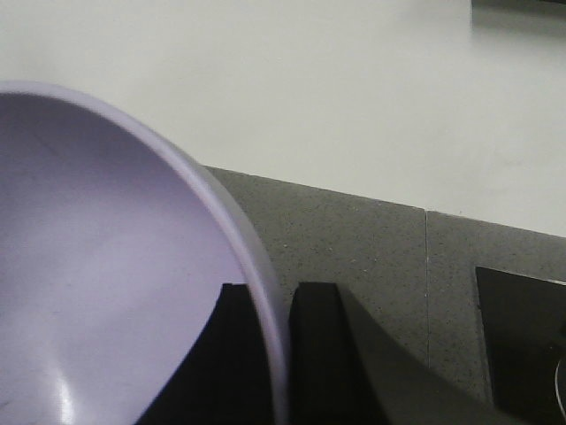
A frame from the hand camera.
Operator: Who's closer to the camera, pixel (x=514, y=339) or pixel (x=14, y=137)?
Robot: Pixel (x=14, y=137).
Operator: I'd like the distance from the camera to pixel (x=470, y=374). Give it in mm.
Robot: 451 millimeters.
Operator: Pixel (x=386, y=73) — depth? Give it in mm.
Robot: 565 millimeters.
